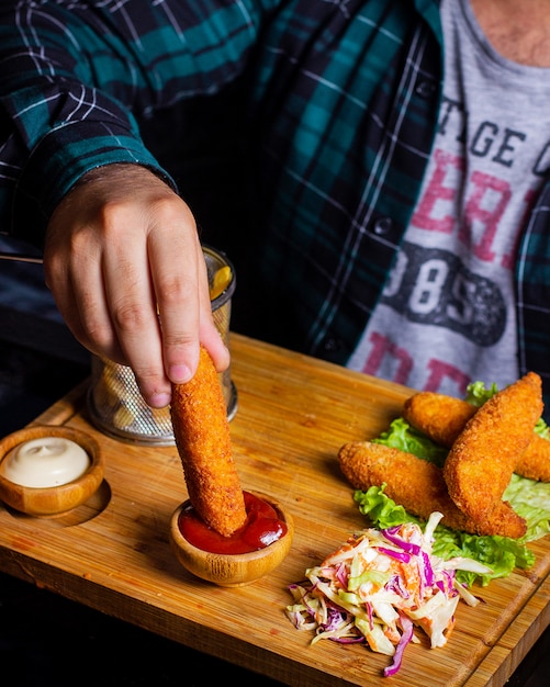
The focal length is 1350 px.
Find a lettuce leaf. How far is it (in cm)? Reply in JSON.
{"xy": [450, 539], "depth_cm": 77.0}
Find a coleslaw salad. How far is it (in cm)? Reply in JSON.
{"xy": [382, 592], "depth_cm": 70.9}
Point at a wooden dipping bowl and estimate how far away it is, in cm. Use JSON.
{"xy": [234, 561], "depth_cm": 70.7}
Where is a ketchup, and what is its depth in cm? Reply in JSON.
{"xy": [240, 539], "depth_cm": 72.9}
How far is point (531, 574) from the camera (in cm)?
75.9
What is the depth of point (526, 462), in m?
0.827
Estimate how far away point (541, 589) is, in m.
0.749
